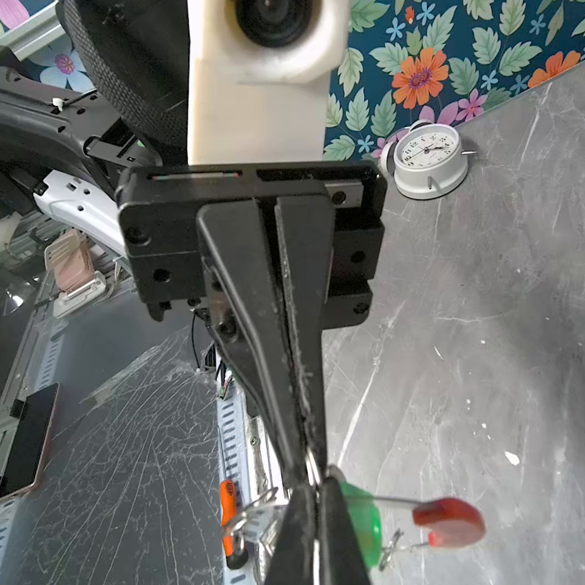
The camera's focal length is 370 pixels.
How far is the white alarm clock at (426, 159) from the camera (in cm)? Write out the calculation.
Real span ~ 12.7 cm
Opposite edges: (405, 130), (450, 191)
Span in the image = sqrt((450 - 405)**2 + (191 - 130)**2) = 76 px
Distance = focal length * real span / span in the image = 370 * 12.7 / 76 = 61.8 cm
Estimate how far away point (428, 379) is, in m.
0.436
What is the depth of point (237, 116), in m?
0.128
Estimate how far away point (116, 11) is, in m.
0.158
